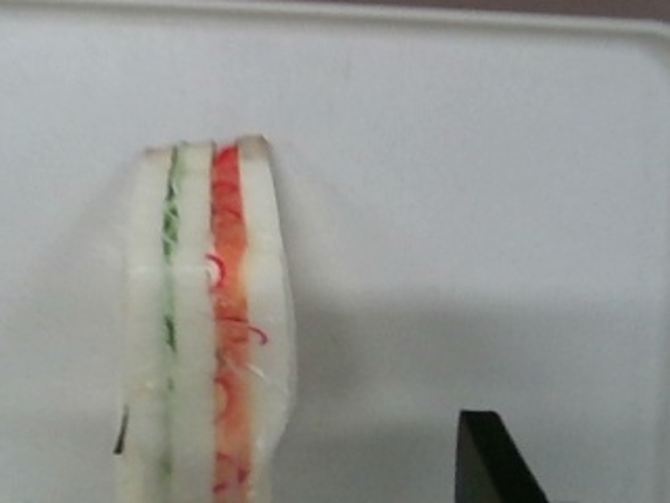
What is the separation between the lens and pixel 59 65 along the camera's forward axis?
0.288 m

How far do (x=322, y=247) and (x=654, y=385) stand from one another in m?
0.141

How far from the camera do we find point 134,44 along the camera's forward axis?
0.952 ft

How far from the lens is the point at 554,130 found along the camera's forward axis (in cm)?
31.3

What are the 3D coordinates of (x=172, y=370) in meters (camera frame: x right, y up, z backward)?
(-0.049, -0.035, -0.247)

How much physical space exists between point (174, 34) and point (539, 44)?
0.139 m

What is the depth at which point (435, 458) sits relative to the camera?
32.3cm

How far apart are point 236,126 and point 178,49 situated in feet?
0.118

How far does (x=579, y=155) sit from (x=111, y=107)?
0.586ft

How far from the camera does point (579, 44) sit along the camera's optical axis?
0.310 meters

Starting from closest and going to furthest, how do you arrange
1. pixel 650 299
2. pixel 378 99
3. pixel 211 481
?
pixel 211 481, pixel 378 99, pixel 650 299

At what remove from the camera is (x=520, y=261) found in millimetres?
317

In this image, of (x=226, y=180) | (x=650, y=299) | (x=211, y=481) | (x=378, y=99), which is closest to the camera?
(x=211, y=481)

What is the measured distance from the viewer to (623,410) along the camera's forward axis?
33.0cm

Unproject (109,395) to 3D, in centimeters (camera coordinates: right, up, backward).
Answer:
(-8.5, -5.3, -30.5)

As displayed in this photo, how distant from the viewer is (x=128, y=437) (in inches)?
9.76

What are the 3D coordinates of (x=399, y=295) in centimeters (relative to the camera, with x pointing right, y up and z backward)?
(2.4, -1.6, -31.4)

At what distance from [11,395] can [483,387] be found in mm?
178

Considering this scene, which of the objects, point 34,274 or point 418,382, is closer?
point 34,274

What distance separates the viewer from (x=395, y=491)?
0.323 metres

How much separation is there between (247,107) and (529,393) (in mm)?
154

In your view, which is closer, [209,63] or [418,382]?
[209,63]
